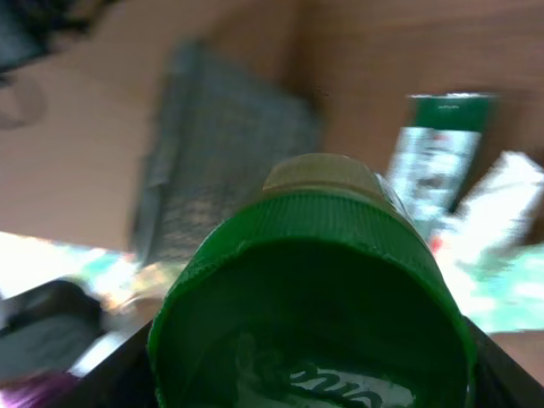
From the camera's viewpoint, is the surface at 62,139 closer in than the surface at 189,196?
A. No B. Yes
A
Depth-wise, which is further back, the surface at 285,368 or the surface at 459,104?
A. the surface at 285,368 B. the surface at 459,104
B
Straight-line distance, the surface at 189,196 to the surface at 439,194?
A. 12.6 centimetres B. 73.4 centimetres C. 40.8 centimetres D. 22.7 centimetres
C
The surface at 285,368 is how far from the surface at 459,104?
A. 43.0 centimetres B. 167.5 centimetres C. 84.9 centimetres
A
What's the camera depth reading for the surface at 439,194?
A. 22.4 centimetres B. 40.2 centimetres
B
